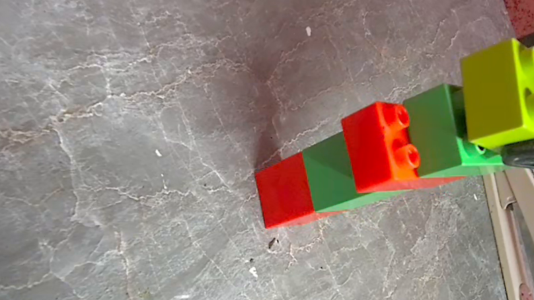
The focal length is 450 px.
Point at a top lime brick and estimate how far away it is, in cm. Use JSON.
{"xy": [522, 101], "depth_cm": 15.8}
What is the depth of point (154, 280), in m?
0.21
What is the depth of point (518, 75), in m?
0.16
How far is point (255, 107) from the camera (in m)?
0.28
